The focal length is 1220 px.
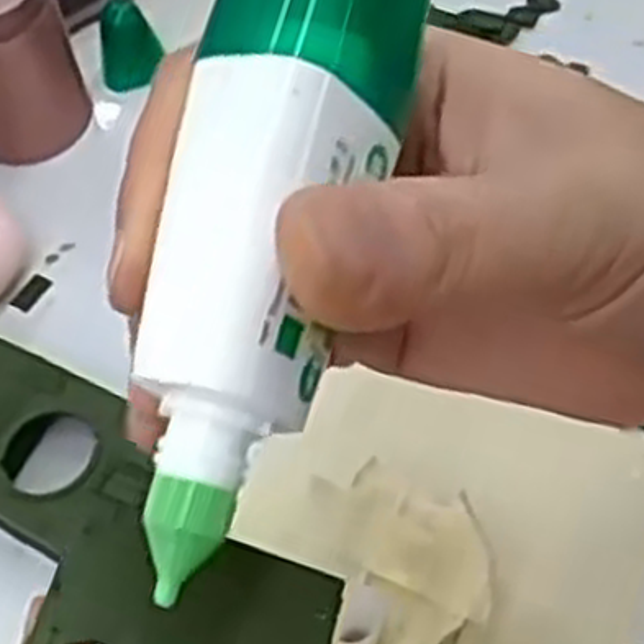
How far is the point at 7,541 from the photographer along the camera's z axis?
1.114 feet

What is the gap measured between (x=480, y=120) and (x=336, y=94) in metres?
0.042

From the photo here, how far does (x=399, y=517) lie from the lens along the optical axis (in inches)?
11.66

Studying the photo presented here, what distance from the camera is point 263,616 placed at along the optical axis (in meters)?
0.197

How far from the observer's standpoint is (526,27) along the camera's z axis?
0.438 metres

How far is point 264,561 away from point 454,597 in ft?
0.310

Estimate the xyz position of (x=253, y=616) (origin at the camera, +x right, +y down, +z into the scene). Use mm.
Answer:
(-11, 48, 197)

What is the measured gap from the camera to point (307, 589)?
7.97 inches

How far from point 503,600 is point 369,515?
4.5 cm

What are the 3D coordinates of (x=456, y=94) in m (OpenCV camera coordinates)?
(0.023, -0.038, 0.206)

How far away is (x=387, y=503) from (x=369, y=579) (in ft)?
0.063

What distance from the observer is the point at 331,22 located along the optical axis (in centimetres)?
17.7

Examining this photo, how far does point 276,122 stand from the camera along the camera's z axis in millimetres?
165

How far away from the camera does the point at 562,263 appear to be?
181 mm

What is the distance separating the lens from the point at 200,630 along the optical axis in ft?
0.633

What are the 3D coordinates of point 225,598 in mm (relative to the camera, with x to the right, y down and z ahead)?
(-16, 45, 197)

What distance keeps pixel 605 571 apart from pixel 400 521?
0.197ft
